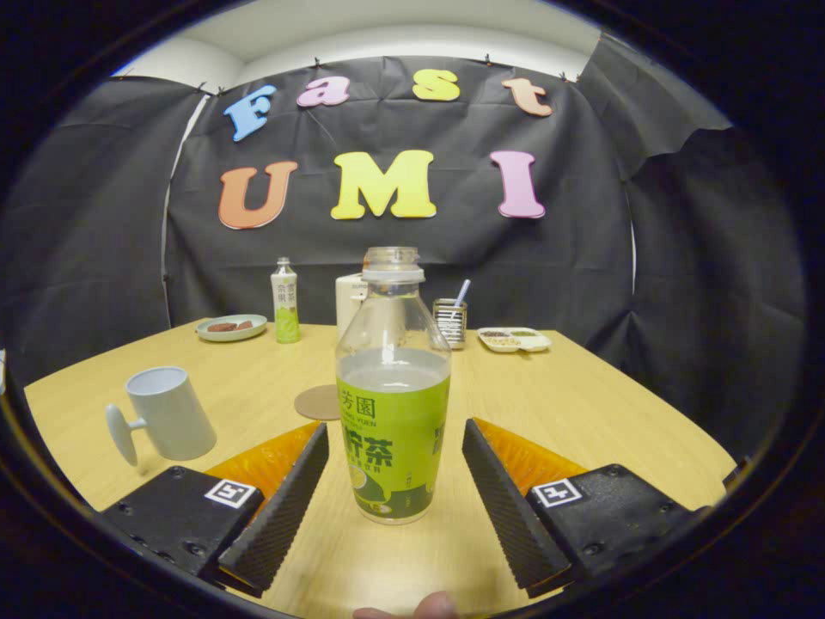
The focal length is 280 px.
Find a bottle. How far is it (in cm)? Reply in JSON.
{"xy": [393, 353], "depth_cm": 12.6}
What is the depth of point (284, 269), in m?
0.591
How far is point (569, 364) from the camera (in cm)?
43.8
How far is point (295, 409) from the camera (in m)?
0.327
